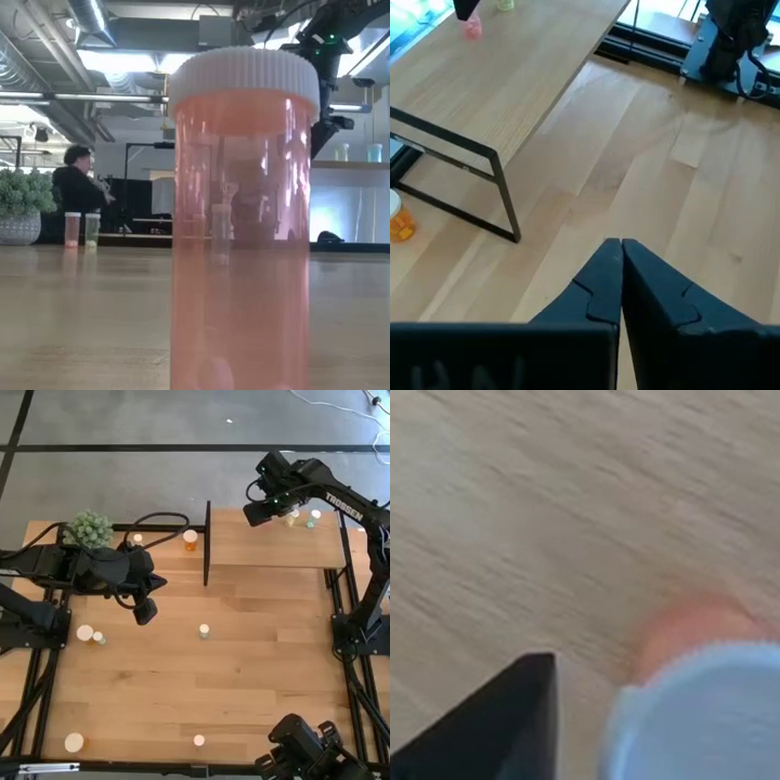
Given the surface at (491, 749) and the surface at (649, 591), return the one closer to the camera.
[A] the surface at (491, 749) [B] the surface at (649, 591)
[A]

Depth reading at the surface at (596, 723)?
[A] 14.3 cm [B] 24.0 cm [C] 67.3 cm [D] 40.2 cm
[A]

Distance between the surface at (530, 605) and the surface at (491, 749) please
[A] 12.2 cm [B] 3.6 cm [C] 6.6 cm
[C]

